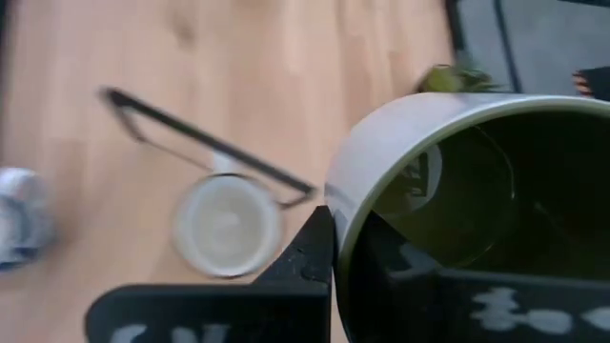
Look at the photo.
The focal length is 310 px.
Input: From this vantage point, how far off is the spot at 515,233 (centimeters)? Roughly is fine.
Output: 14 cm
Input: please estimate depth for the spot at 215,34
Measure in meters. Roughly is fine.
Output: 0.49 m
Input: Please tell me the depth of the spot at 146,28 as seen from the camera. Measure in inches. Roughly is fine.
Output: 19 in
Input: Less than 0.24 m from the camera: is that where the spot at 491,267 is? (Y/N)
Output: Y
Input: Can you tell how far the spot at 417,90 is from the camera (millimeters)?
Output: 562 mm
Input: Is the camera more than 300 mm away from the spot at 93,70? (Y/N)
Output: Y
